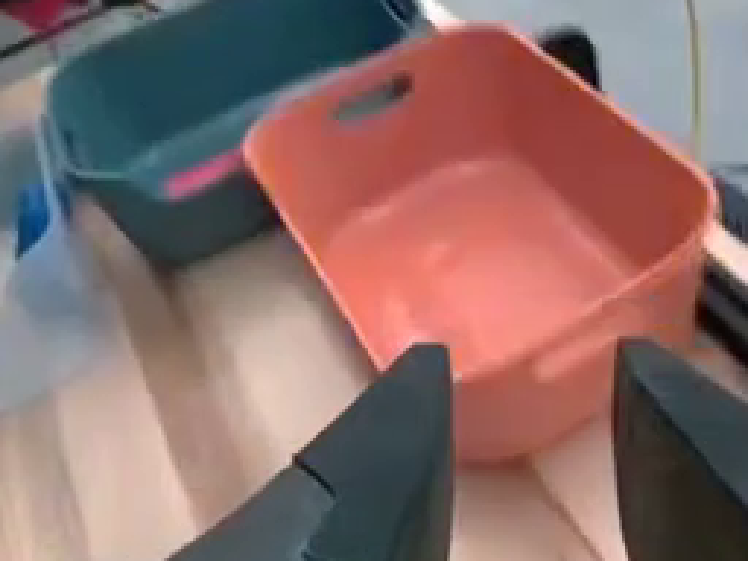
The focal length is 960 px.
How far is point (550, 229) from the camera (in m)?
0.472
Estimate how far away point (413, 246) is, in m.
0.487
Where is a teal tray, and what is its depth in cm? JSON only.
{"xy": [197, 103], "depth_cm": 60.0}
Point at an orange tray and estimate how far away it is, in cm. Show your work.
Location: (486, 235)
Opposite edges: (349, 318), (640, 128)
Size in pixels = sqrt((640 - 349)^2 + (318 - 128)^2) = 348 px
Physical size ≈ 16.4 cm
Distance = focal length * physical size / size in pixels = 960 * 16.4 / 348 = 45.2 cm
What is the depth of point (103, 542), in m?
0.399
